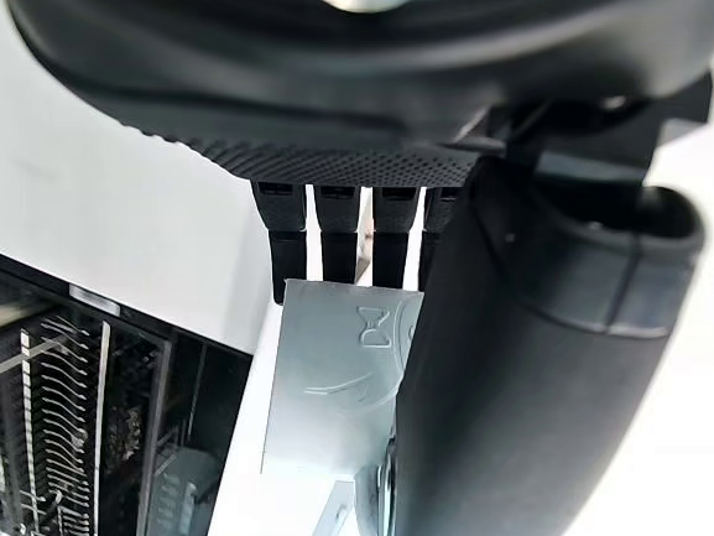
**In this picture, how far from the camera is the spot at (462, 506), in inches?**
2.2

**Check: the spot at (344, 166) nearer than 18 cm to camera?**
Yes.

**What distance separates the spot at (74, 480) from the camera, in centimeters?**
58.8

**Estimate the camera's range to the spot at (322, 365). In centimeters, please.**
11.7

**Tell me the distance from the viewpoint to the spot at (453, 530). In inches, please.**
2.4

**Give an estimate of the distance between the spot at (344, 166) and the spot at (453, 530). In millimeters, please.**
77

